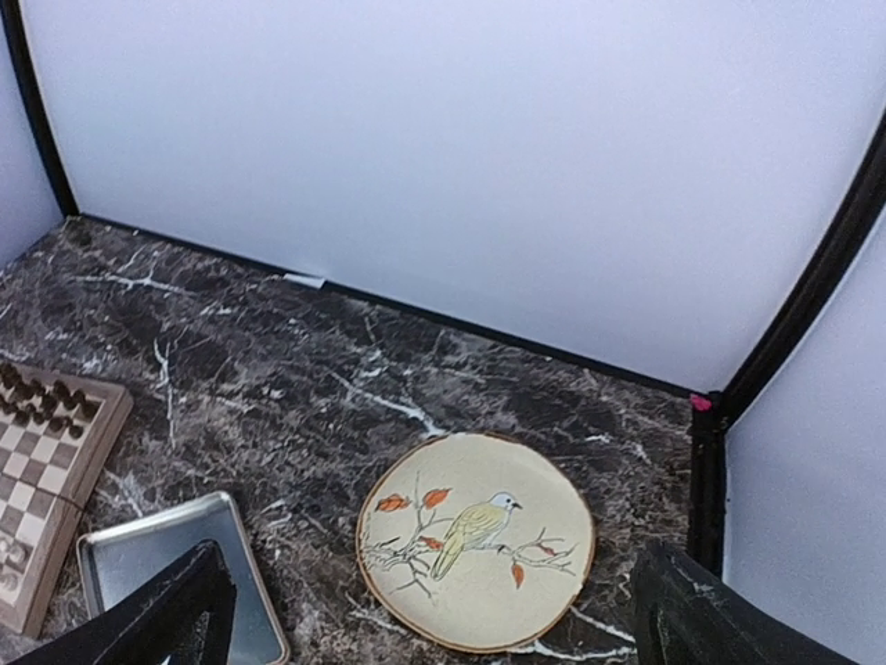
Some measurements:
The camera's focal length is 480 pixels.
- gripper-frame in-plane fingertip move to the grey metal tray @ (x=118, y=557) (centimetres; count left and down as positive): (28.7, 24.4)
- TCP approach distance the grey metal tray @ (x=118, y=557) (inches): 6.0
